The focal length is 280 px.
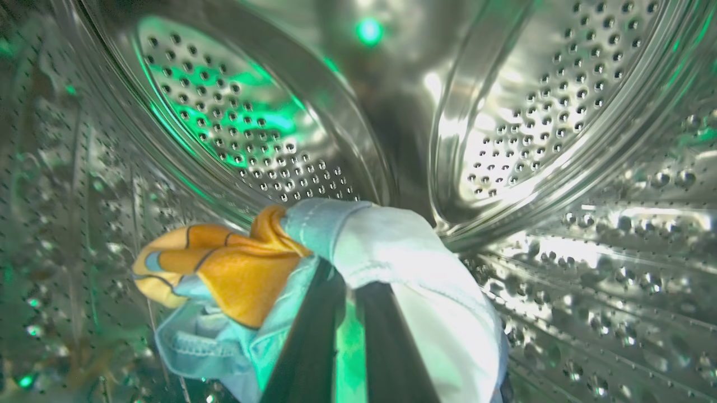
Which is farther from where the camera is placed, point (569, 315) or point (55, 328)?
point (569, 315)

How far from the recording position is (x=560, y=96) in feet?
0.776

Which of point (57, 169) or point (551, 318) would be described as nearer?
point (57, 169)

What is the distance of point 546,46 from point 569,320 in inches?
8.69

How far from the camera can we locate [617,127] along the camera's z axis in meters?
0.238

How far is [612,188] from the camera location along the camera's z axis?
0.794 feet

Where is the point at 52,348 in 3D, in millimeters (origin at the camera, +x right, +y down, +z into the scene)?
(-177, 88, 150)

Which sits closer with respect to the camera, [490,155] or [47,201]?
[47,201]

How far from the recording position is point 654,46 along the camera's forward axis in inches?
7.89

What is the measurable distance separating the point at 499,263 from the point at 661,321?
130 millimetres

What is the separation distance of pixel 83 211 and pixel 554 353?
0.371 m

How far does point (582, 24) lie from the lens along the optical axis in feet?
0.653

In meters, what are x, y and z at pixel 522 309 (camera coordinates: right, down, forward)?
(0.153, 0.103, 0.253)

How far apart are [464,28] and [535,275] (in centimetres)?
22.7

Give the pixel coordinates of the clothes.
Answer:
(391,263)

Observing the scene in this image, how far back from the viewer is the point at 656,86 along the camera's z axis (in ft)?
0.690

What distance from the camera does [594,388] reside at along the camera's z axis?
18.5 cm

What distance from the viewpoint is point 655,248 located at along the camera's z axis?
19.6 centimetres
